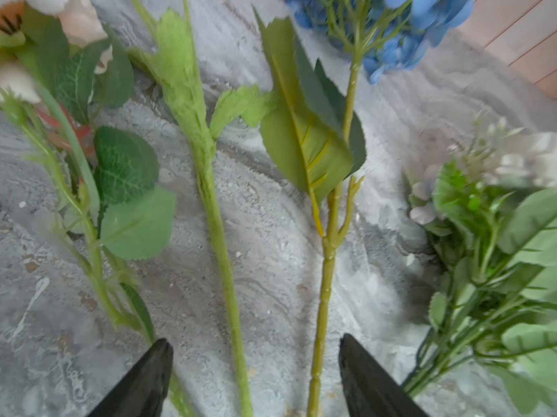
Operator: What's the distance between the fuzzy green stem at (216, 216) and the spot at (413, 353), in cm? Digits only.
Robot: 19
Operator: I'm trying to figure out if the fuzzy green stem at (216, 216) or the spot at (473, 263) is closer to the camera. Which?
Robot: fuzzy green stem at (216, 216)
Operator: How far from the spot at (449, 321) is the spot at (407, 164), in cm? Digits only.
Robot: 14
